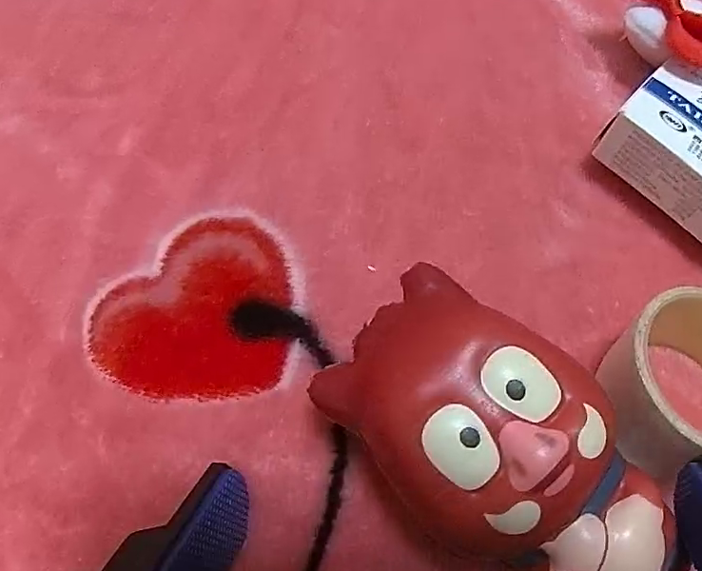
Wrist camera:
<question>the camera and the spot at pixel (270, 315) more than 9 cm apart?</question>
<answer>Yep</answer>
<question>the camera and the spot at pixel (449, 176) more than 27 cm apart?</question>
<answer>Nope</answer>
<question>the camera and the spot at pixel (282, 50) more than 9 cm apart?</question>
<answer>Yep</answer>
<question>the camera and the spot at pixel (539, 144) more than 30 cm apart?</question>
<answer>Nope</answer>
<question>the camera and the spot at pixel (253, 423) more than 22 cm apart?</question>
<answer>Nope</answer>
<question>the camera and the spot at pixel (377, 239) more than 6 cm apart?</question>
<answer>Yep</answer>
